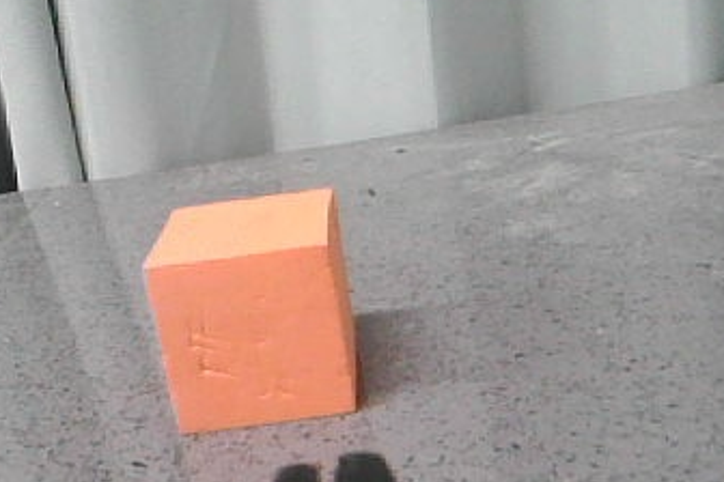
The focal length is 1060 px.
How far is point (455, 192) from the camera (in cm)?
54.6
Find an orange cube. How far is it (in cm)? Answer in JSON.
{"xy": [244, 274], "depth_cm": 33.3}
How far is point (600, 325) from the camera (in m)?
0.382
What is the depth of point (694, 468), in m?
0.295
